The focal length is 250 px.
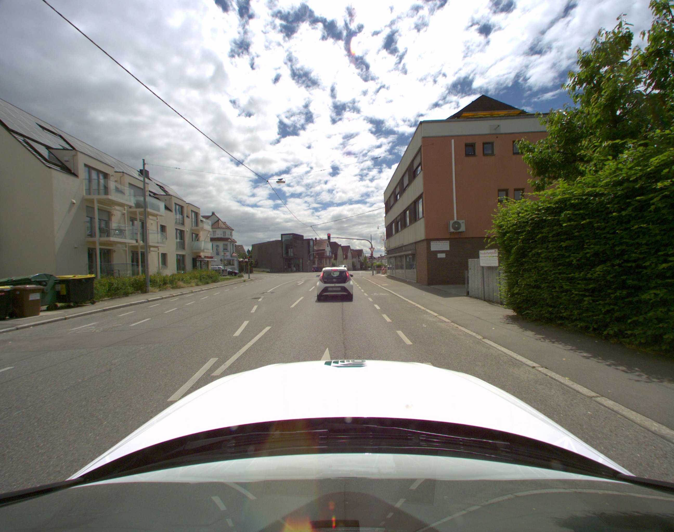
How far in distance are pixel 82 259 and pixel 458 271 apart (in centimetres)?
2419

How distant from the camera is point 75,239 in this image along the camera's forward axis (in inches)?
621

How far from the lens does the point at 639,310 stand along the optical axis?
150 inches

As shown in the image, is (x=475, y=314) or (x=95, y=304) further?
(x=95, y=304)

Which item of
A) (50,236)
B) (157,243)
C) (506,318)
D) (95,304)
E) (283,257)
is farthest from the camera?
(283,257)

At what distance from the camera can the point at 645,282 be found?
3.67m

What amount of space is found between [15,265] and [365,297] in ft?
65.3

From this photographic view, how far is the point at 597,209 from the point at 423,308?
5314 mm

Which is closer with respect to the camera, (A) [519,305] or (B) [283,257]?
(A) [519,305]

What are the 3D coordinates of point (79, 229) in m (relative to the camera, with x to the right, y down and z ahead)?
(-16.74, -2.22, 16.10)

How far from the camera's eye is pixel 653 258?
3596 millimetres

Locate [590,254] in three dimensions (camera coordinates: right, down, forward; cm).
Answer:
(442, -17, 448)

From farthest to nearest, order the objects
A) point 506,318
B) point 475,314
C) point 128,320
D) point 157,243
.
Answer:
point 157,243, point 128,320, point 475,314, point 506,318

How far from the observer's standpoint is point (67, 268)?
1527 cm

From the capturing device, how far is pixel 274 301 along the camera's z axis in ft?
36.2

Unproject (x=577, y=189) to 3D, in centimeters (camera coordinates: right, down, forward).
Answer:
(416, -130, 445)

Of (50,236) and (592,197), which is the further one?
(50,236)

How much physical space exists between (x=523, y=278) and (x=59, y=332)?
12148mm

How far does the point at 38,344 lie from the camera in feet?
18.7

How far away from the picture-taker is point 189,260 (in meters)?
29.9

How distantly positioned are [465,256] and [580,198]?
1229cm

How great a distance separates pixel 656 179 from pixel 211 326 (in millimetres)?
8738

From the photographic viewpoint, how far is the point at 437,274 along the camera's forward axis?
53.4 feet
